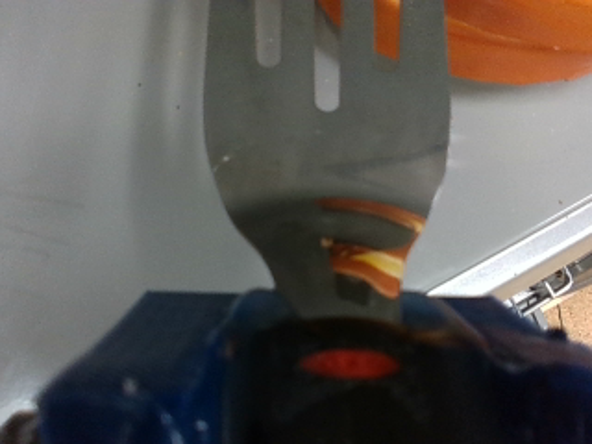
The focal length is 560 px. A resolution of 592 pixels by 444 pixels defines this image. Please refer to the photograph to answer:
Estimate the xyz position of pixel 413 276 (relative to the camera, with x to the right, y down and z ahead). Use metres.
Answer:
(0.032, 0.017, 0.169)

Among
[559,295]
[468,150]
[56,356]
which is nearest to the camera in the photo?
[56,356]

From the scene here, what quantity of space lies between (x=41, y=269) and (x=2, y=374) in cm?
2.9

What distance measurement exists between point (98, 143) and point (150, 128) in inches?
0.61

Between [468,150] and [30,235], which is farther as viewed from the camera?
[468,150]

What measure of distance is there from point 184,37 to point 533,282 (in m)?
0.14

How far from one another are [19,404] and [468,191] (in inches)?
5.55

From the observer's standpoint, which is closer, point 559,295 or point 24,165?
point 24,165

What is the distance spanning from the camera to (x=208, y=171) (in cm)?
17.0

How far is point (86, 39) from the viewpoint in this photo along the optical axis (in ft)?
0.58

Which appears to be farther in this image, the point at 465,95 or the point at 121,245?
the point at 465,95

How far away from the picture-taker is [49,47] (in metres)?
0.17

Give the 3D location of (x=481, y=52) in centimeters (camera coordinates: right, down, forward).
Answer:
(4.8, -4.6, 15.4)

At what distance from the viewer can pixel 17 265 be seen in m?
0.16

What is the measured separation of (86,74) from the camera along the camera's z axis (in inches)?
6.83

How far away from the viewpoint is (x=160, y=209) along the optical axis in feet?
0.54

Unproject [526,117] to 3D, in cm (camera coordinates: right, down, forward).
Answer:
(7.2, -3.4, 18.5)

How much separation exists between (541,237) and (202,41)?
123 mm

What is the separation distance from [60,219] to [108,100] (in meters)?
0.04

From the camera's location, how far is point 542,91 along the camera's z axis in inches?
7.38

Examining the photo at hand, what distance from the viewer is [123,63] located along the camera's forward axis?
6.91 inches

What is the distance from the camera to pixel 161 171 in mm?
168

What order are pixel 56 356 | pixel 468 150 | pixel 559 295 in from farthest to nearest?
pixel 559 295 → pixel 468 150 → pixel 56 356
